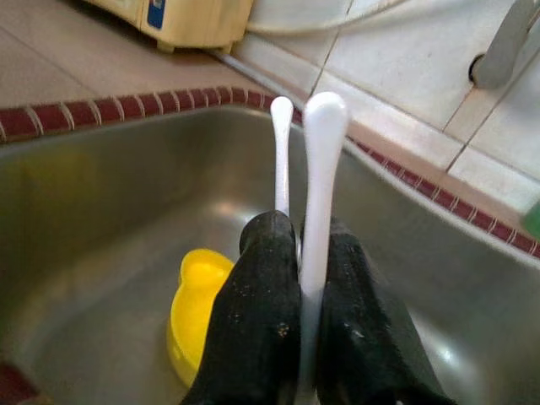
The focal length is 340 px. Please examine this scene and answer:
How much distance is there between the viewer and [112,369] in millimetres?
243

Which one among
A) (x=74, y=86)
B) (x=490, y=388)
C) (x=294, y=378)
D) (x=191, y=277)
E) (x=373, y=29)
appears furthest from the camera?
(x=373, y=29)

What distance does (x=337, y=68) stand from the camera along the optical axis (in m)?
0.407

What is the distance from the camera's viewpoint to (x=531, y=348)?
0.995 feet

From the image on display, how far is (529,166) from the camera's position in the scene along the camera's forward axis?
1.162 feet

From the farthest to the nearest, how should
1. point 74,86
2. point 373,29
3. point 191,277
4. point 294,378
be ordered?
point 373,29
point 191,277
point 74,86
point 294,378

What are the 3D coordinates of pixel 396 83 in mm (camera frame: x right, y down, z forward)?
(144, -131, 384)

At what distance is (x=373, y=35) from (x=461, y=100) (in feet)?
0.394

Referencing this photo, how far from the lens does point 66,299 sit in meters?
0.262

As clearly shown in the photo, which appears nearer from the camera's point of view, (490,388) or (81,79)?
(81,79)

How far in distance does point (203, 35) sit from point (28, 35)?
5.94 inches

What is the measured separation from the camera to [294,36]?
0.417m

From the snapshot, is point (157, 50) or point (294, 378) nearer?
point (294, 378)

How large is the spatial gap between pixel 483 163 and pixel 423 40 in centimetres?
14.8

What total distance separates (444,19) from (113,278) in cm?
40.5

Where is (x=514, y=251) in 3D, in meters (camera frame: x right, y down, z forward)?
(0.217, 0.047, 0.300)

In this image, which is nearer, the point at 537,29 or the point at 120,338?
the point at 120,338

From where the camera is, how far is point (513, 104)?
1.125 feet

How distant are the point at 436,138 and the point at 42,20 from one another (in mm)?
416

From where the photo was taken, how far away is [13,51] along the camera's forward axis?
0.808ft

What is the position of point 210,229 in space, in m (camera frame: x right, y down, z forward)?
(-0.068, 0.036, 0.382)

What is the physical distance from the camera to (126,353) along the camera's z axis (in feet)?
0.837

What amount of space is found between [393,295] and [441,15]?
0.380 metres
